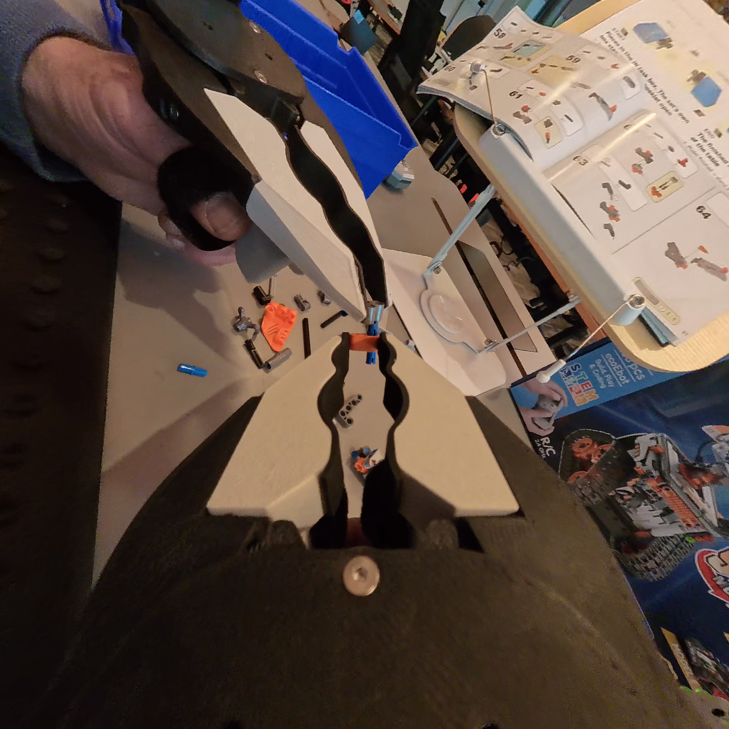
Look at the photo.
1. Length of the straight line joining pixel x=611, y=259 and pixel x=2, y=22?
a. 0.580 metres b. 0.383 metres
b
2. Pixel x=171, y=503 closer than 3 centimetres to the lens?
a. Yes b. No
b
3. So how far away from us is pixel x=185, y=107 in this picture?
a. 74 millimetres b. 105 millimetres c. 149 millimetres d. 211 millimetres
b
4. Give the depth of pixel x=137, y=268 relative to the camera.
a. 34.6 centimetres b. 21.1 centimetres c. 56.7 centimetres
b
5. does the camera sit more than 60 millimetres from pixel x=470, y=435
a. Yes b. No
a
